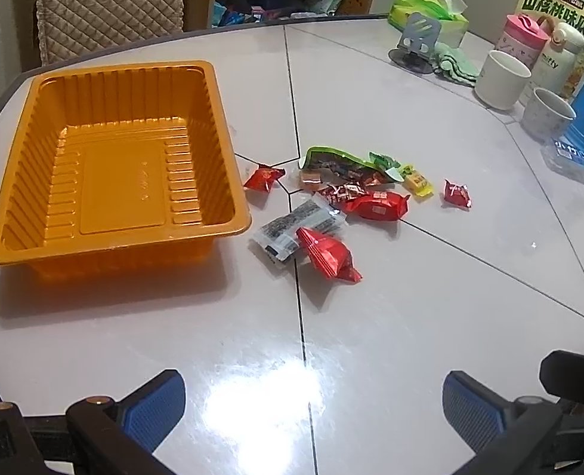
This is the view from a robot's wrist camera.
Identify whichever of the large red packet located at x=328, y=254 and the green pouch located at x=331, y=164 lies farther from the camera. the green pouch
Identify whichever of the table located at x=385, y=308 and the lone red candy located at x=456, y=194 lies farther from the camera. the lone red candy
Identify whichever of the yellow candy located at x=417, y=183 and the grey printed packet located at x=290, y=231 lies farther from the camera. the yellow candy
